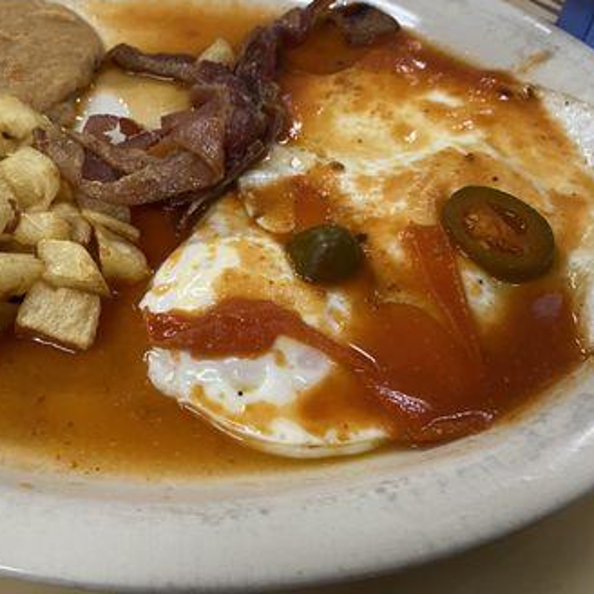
> Is the crispy bacon near (203, 125) small enough across to fit a 9 cm opening?
Yes
> Estimate depth: the fried egg near (375, 196). [cm] A rough figure will do.
Maybe 28 cm.
> Tell me the distance from the viewpoint to the sliced jalapeno near (500, 232). [cm] A rough figure will do.
The depth is 26 cm.
> What is the distance between the camera and the crispy bacon near (203, 125)? [cm] A rough figure will do.
That's 30 cm.
